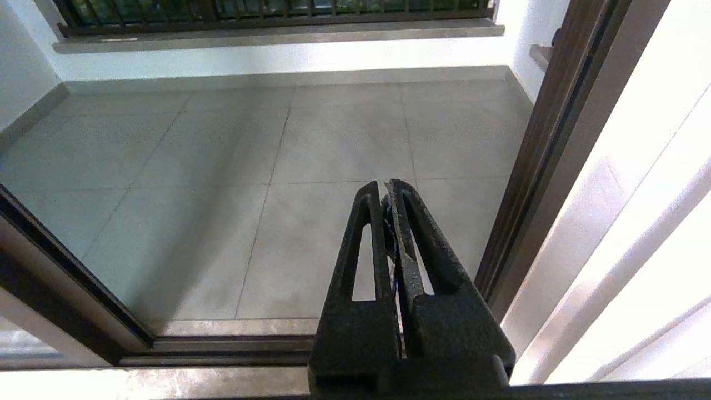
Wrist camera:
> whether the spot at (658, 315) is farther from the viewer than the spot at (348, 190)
Nope
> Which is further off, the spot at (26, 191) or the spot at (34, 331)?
The spot at (26, 191)
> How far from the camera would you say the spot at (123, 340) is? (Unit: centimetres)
Approx. 97.9 centimetres
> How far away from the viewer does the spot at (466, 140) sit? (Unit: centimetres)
Approx. 161.4 centimetres
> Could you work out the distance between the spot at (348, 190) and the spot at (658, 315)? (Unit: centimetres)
Approx. 112.5 centimetres
